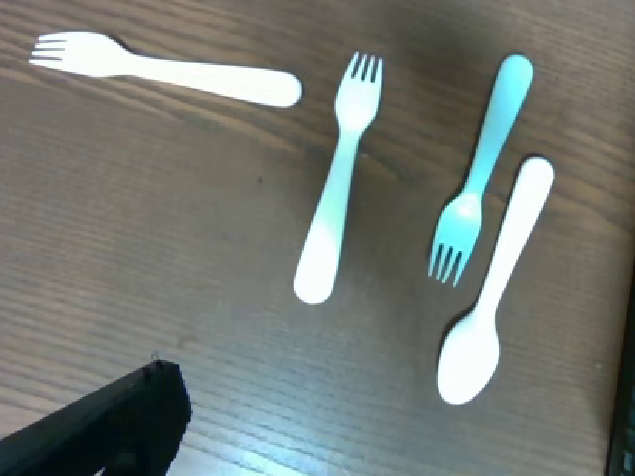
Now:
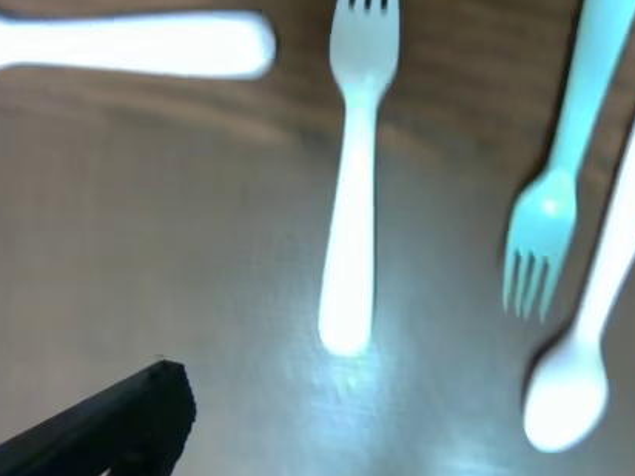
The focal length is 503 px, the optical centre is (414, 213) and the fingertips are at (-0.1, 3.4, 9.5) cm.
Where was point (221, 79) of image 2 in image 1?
[262, 105]
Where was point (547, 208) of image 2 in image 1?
[463, 212]
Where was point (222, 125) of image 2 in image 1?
[255, 136]
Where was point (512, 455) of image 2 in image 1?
[427, 402]
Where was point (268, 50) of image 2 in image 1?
[297, 94]
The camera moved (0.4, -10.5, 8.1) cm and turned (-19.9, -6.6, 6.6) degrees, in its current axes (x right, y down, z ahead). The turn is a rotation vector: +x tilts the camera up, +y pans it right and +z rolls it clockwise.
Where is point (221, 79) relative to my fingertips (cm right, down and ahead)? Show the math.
Same point in image 1: (262, 105)
Lens distortion: small
Without the rotation = (262, 105) rotated by (19.9, 6.6, -6.6) degrees = (284, -76)
Disparity in y = -76 - 79 = -155 px
Pixels from centre = -76 - 213 = -289 px
Depth = (focal length · move down - pixels from centre · move ahead) / disparity = (503 · (-10.5) - (-289) · 8.1) / (-155) = (-5281.5 - (-2340.9)) / (-155) = -2940.6 / (-155) = 19.0 cm
Right of the camera = (x - centre x) · depth / focal length = (221 - 414) · 19.0 / 503 = -7.3 cm
Down from the camera = (y - centre y) · depth / focal length = (79 - 213) · 19.0 / 503 = -5.1 cm
From the fingertips = (right, down, depth) - fingertips = (-7.3, -5.1, 19.0) - (-0.1, 3.4, 9.5) = (-7.2, -8.5, 9.5) cm
Between the fingers? no
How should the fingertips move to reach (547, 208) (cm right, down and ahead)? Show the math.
Same point in image 1: (463, 212)
Lens distortion: small
Without the rotation = (463, 212) rotated by (19.9, 6.6, -6.6) degrees = (517, 18)
Disparity in y = 18 - 208 = -190 px
Pixels from centre = 18 - 213 = -195 px
Depth = (focal length · move down - pixels from centre · move ahead) / disparity = (503 · (-10.5) - (-195) · 8.1) / (-190) = (-5281.5 - (-1579.5)) / (-190) = -3702 / (-190) = 19.5 cm
Right of the camera = (x - centre x) · depth / focal length = (547 - 414) · 19.5 / 503 = 5.2 cm
Down from the camera = (y - centre y) · depth / focal length = (208 - 213) · 19.5 / 503 = -0.2 cm
From the fingertips = (right, down, depth) - fingertips = (5.2, -0.2, 19.5) - (-0.1, 3.4, 9.5) = (5.3, -3.6, 10.0) cm
Between the fingers? no
